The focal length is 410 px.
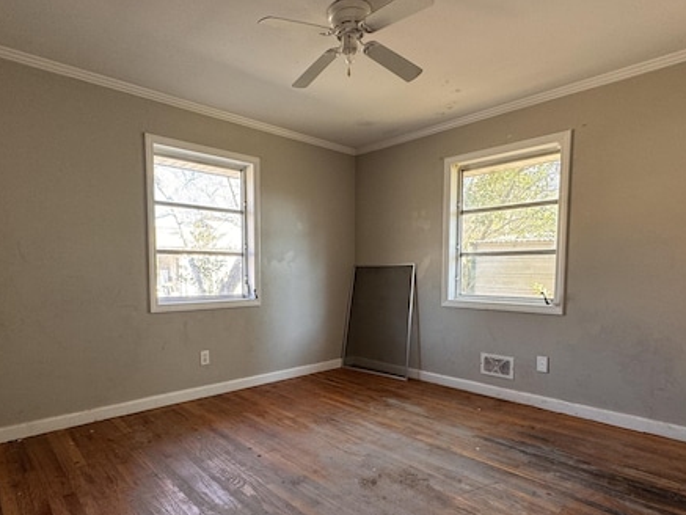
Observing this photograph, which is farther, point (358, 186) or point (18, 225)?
point (358, 186)

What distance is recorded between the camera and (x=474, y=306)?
3.80 m

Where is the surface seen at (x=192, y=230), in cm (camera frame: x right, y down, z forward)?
(-135, -23, 357)

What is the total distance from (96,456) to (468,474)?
7.28 feet

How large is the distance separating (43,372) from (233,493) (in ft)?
5.60

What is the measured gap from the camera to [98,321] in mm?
2901

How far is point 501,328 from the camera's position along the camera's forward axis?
11.9 ft

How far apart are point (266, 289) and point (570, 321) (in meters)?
2.66

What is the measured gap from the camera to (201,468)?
7.18ft

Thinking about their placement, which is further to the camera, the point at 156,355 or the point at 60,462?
the point at 156,355

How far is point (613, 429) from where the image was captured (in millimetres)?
2938

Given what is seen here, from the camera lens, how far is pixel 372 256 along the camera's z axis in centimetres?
471

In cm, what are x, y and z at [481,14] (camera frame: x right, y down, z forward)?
(74, -130, 244)

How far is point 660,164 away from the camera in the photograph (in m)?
2.98

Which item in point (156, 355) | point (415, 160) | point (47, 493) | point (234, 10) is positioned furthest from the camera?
point (415, 160)

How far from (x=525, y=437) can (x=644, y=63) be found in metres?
2.64

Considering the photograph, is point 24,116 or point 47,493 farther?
point 24,116

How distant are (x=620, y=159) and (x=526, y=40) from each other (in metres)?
1.15

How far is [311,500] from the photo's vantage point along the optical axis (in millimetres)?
1907

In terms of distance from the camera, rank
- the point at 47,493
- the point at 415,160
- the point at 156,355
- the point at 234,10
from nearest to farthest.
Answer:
the point at 47,493 < the point at 234,10 < the point at 156,355 < the point at 415,160

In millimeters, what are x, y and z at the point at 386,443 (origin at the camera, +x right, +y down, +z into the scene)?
(284, 1244, 2606)

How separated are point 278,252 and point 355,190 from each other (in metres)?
1.35

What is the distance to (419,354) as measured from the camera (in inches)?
165
